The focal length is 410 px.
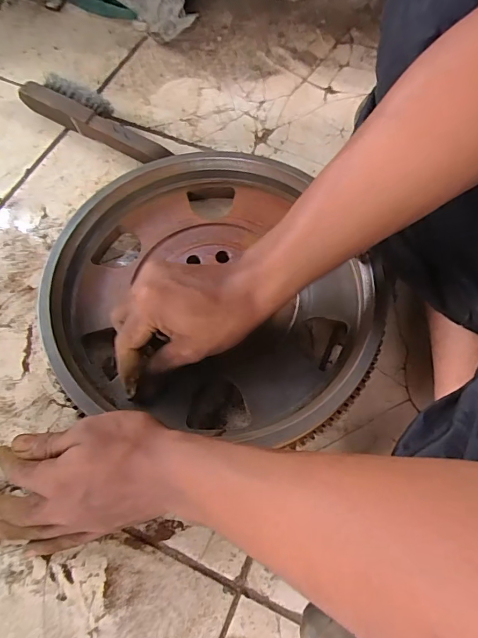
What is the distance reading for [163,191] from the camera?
453mm

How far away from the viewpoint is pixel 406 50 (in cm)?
34.0

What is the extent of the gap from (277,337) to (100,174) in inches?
11.84

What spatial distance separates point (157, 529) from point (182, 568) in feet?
0.116

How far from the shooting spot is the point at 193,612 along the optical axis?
31.4cm

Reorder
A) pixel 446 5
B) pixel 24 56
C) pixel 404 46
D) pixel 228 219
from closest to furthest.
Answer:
1. pixel 446 5
2. pixel 404 46
3. pixel 228 219
4. pixel 24 56

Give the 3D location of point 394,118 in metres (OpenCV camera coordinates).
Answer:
(0.101, -0.130, 0.268)

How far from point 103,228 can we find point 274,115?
28.2 centimetres

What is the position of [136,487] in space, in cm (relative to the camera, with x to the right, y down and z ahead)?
(-6.8, 11.2, 27.6)

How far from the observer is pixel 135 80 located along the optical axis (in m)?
0.566

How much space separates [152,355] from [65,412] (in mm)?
109

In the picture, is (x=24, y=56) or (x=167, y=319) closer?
(x=167, y=319)

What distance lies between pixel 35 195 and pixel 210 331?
1.018 feet

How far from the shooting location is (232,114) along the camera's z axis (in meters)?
0.546

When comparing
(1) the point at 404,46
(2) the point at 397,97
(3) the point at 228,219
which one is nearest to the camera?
(2) the point at 397,97

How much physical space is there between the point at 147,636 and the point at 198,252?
1.070 feet

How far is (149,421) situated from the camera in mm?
299

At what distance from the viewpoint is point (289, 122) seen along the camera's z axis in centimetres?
53.9

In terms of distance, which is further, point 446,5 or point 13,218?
point 13,218

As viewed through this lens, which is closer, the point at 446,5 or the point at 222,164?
the point at 446,5

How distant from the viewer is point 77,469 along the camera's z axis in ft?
0.895

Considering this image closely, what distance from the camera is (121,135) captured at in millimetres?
475

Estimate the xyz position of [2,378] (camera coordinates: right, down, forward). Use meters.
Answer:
(-0.223, 0.056, 0.389)
